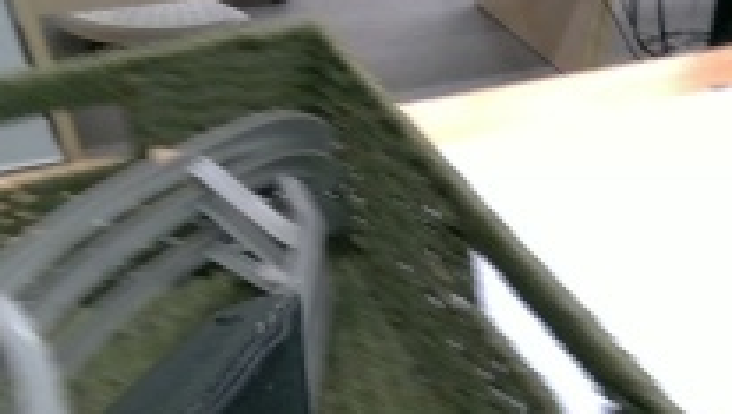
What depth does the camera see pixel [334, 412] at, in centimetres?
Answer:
Approx. 31.4 cm.
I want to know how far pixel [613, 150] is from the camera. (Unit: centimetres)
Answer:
Approx. 49.0 cm.
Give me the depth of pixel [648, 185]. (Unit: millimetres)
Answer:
Approx. 456 mm.
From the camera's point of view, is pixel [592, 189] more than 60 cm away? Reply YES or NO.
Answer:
NO.
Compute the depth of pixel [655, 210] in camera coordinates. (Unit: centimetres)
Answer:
Approx. 43.5 cm.
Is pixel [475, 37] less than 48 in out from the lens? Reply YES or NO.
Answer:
NO.
